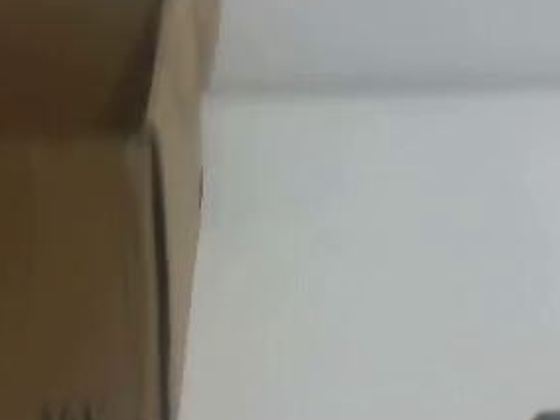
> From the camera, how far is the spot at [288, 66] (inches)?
approx. 30.9 inches
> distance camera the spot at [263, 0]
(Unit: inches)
approx. 30.1 inches
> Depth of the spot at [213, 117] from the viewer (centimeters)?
approx. 78.2 centimeters
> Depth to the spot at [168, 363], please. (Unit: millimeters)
approx. 411 millimeters
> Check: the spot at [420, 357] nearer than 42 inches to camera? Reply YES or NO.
YES
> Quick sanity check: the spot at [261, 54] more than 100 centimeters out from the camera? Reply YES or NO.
NO
